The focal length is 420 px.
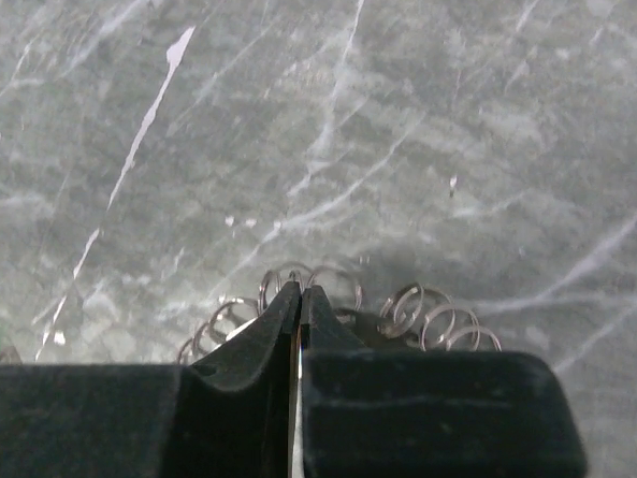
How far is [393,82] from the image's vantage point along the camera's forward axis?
6.64 inches

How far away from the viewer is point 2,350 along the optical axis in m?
0.241

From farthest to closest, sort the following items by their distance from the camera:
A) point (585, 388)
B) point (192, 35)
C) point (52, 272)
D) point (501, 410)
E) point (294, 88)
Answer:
point (52, 272) > point (192, 35) > point (294, 88) > point (585, 388) > point (501, 410)

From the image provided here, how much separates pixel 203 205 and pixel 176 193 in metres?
0.017

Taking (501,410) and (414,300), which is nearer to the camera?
(501,410)

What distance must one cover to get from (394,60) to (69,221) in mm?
187

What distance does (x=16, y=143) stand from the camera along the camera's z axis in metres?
0.248

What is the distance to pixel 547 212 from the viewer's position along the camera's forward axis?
0.146 meters

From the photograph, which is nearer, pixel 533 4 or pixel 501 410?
pixel 501 410

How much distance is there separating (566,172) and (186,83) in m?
0.171

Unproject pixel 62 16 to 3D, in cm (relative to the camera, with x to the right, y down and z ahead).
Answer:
(-14.6, -12.7, 24.0)

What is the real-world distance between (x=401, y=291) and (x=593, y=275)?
65mm

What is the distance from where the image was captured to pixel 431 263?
15.9 centimetres

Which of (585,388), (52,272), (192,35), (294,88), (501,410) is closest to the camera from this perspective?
(501,410)

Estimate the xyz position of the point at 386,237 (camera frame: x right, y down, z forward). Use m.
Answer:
(0.026, 0.000, 0.166)

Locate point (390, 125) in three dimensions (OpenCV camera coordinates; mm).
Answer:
(29, -45, 168)

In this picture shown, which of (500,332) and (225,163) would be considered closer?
(500,332)

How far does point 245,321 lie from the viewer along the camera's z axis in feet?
0.610

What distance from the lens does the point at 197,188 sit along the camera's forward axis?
0.654 feet

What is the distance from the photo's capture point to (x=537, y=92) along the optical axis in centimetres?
14.9

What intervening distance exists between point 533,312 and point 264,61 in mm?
151

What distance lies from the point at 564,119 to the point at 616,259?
0.051m

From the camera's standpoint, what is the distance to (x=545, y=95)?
14.8 cm
